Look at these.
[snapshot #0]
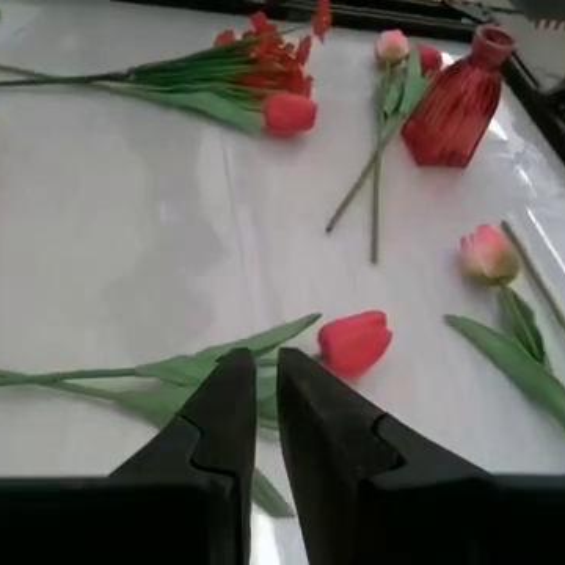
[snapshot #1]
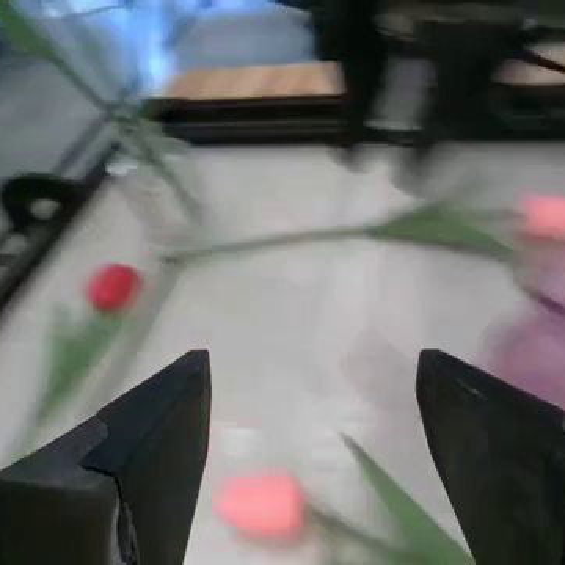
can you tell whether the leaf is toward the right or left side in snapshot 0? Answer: right
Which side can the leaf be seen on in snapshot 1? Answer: right
